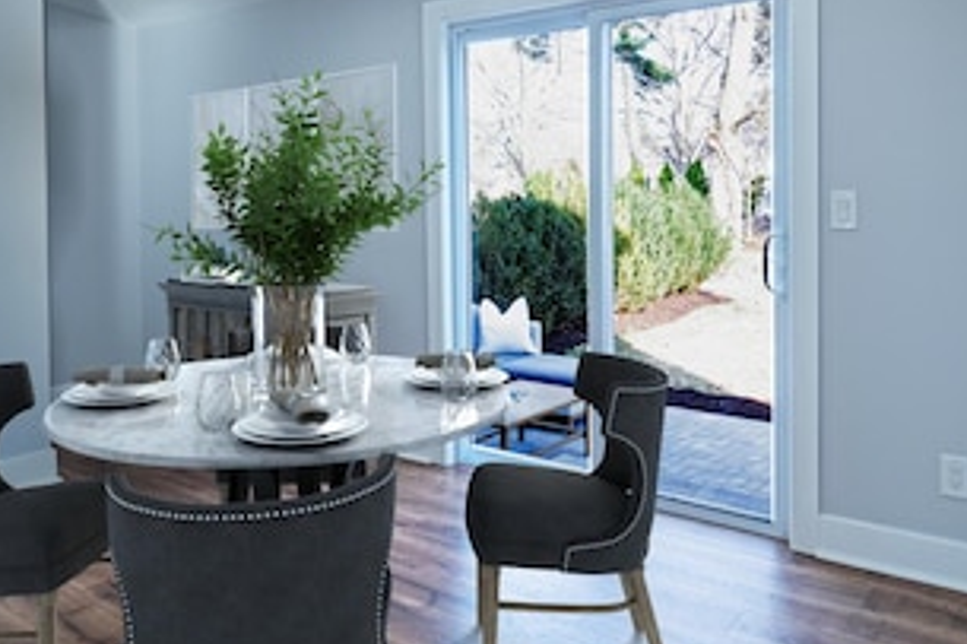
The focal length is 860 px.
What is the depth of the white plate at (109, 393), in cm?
206.1
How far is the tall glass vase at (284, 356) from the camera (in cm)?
197.5
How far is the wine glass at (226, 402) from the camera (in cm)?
189.1
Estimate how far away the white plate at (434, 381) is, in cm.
226.4
